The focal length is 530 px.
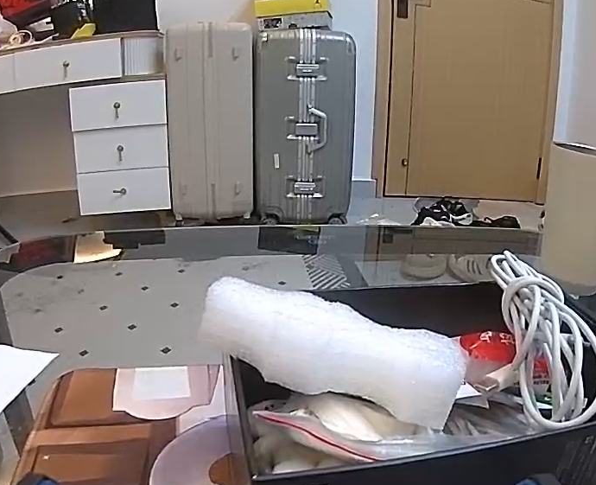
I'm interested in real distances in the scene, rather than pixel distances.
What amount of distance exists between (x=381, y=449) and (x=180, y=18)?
2250mm

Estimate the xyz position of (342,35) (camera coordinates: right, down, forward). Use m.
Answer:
(0.154, -0.724, 1.750)

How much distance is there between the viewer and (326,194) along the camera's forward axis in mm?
1919

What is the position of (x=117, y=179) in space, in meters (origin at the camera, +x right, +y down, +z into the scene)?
(-0.648, -0.241, 1.836)

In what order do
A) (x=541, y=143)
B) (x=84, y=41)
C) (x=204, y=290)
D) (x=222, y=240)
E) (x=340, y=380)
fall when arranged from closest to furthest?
(x=340, y=380) → (x=204, y=290) → (x=222, y=240) → (x=84, y=41) → (x=541, y=143)

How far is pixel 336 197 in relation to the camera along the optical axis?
6.348 ft

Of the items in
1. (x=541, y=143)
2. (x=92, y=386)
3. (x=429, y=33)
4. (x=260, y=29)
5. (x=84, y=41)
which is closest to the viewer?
(x=92, y=386)

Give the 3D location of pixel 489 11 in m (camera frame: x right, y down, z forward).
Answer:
(0.888, -1.114, 2.229)

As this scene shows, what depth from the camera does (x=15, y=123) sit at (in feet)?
6.854

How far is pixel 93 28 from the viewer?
1.685 meters

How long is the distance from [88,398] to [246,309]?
0.514ft

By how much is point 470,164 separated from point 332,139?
0.952m

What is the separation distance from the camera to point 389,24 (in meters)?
2.211

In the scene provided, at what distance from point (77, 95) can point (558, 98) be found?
2170 mm

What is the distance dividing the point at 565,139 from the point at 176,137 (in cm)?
189.2

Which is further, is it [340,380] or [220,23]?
[220,23]

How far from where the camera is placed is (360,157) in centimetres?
240.9

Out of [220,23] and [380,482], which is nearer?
[380,482]

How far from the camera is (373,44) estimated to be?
223.6 centimetres

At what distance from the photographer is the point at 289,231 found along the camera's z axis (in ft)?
1.925

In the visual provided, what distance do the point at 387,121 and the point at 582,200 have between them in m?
2.021

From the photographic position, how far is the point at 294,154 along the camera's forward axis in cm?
185.2
